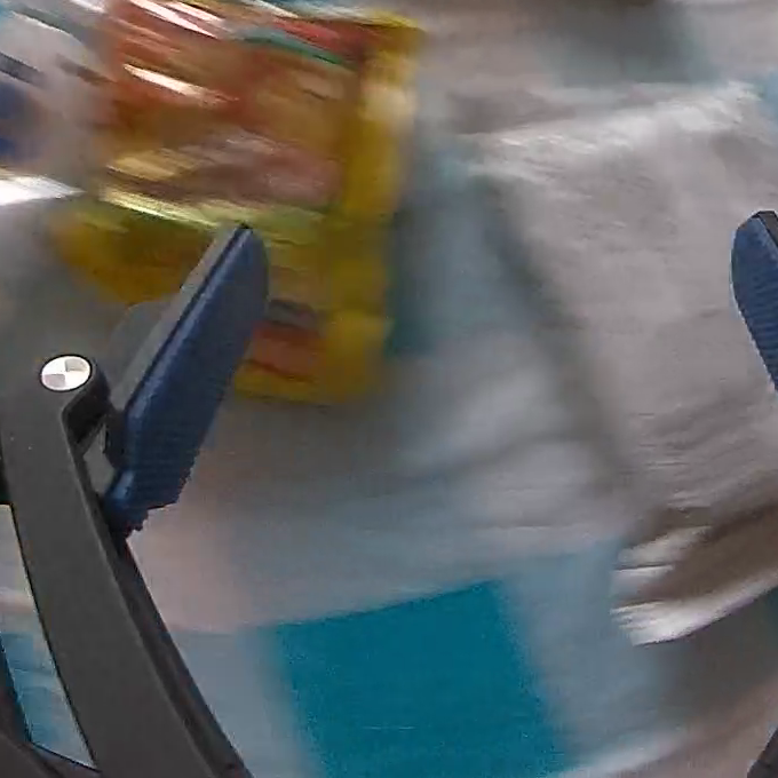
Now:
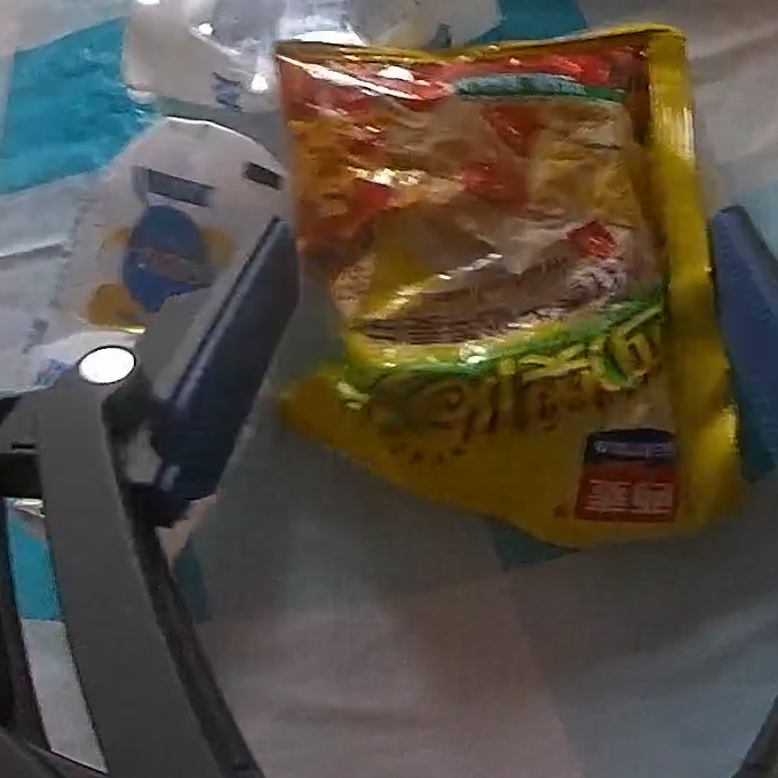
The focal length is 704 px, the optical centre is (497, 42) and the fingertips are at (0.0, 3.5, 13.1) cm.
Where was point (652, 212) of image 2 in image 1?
[347, 151]
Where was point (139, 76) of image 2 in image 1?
out of view
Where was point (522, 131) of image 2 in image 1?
[267, 73]
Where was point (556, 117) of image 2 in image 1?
[294, 69]
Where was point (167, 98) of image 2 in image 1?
[17, 3]
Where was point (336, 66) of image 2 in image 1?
out of view
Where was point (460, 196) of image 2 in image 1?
[211, 108]
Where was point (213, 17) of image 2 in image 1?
out of view
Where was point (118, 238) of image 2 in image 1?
out of view
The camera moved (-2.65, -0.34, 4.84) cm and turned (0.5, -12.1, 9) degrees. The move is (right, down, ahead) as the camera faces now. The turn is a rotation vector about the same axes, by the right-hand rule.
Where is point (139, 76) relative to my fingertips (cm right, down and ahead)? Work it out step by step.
Same point in image 1: out of view, so can't triangulate
Estimated depth ≈ 15.1 cm
Right of the camera ≈ -8.5 cm
Down from the camera ≈ 0.8 cm
From the fingertips = (right, down, depth) − fingertips = (-8.5, 0.8, 15.1) − (0.0, 3.5, 13.1) = (-8.5, -2.7, 2.0) cm
Between the fingers? no
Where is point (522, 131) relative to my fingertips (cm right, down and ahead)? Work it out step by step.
Same point in image 1: (267, 73)
Lens distortion: too large to triangulate
Estimated depth ≈ 12.2 cm
Right of the camera = (x − centre x) × depth / focal length = (522 − 497) × 12.2 / 704 = 0.4 cm
Down from the camera = (y − centre y) × depth / focal length = (131 − 42) × 12.2 / 704 = 1.5 cm
From the fingertips = (right, down, depth) − fingertips = (0.4, 1.5, 12.2) − (0.0, 3.5, 13.1) = (0.4, -2.0, -0.9) cm
Between the fingers? no
